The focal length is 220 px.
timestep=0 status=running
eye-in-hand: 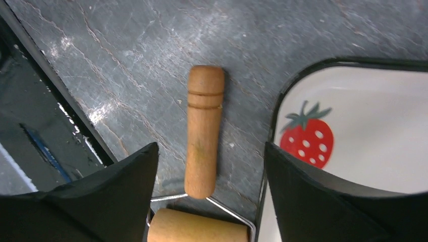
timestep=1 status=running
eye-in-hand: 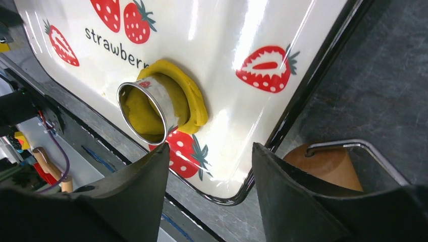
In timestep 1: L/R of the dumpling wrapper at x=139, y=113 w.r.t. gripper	Left.
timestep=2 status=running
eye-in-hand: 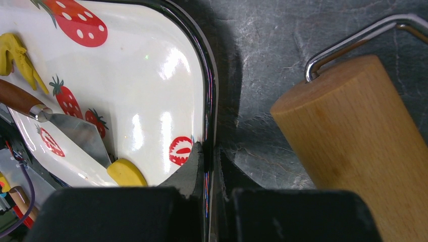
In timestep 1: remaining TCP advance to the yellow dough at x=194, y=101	1.8 inches.
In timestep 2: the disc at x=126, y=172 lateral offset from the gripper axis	Left by 3.3 inches.
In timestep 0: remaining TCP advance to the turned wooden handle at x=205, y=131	0.9 inches.
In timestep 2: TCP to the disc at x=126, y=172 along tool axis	0.6 inches.
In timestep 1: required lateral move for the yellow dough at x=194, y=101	Left.
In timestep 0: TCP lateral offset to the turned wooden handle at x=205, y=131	Left by 0.2 inches.
